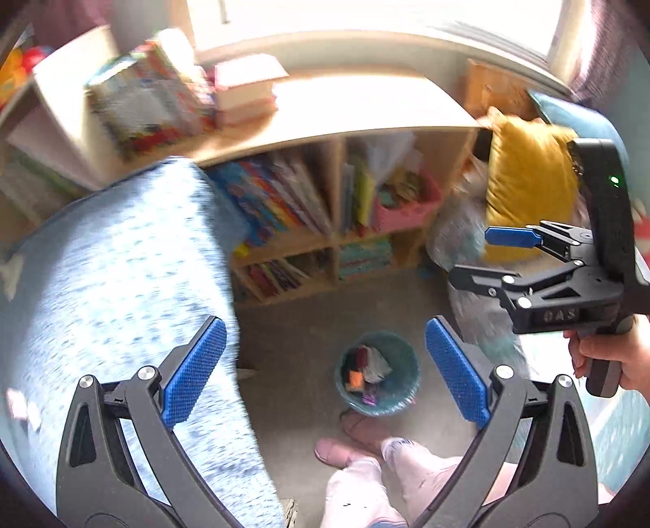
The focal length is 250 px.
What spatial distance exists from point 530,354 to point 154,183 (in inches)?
34.45

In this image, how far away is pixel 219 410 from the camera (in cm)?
22.7

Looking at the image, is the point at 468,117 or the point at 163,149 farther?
the point at 468,117

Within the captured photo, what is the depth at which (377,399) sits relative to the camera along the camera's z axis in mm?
667

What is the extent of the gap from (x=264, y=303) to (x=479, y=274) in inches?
36.43

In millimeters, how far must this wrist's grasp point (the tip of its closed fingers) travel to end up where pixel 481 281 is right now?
98

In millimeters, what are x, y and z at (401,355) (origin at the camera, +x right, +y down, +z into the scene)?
(235, 315, 711)

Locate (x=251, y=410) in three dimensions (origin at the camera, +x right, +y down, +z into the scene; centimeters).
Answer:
(-28.2, 59.0, 78.4)

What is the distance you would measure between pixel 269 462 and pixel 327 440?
24.8 centimetres

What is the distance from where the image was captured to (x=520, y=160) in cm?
39.3

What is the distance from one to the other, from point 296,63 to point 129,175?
438mm

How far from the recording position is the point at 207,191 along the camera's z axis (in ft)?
1.14

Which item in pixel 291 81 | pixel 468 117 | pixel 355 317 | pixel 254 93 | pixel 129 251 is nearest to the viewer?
pixel 129 251

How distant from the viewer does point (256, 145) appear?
13.38 inches

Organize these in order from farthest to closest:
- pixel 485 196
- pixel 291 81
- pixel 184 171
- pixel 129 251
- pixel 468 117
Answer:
1. pixel 485 196
2. pixel 291 81
3. pixel 468 117
4. pixel 184 171
5. pixel 129 251

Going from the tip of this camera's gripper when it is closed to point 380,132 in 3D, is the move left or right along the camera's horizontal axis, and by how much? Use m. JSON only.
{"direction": "right", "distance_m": 0.089}

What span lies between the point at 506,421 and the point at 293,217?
0.65 m

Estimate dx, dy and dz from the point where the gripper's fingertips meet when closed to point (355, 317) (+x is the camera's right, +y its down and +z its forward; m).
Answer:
(0.116, 0.215, 0.828)

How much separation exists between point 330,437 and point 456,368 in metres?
0.91

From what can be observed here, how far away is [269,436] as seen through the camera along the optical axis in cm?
73.6

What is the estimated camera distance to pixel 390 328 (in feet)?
3.06

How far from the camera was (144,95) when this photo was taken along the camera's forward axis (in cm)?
25.0

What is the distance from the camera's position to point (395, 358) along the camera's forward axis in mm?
753

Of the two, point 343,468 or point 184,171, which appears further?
point 343,468

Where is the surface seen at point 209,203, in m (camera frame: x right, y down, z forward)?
(-0.181, -0.079, 0.354)

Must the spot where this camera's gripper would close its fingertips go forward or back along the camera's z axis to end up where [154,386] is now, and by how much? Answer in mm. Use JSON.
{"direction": "back", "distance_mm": 72}
